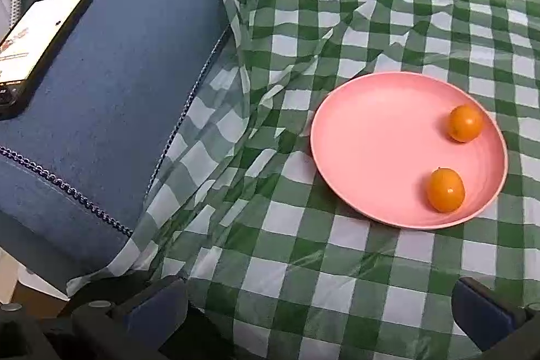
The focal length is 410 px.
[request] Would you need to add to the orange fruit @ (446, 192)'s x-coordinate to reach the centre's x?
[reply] no
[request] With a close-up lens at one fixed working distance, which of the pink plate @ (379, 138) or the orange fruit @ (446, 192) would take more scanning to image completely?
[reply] the pink plate
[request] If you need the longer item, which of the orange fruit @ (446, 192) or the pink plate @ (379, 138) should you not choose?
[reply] the orange fruit
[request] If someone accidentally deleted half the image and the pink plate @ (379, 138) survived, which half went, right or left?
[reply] left
